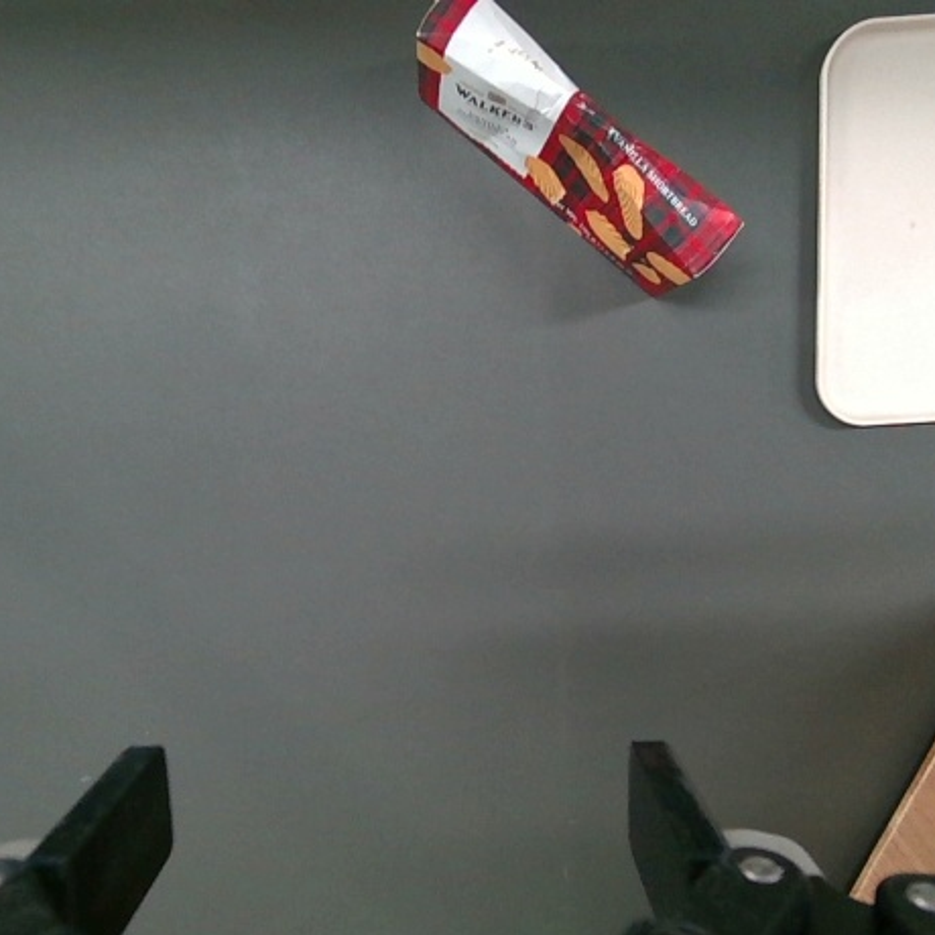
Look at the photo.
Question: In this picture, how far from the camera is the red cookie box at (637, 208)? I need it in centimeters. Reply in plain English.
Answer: Roughly 45.0 cm.

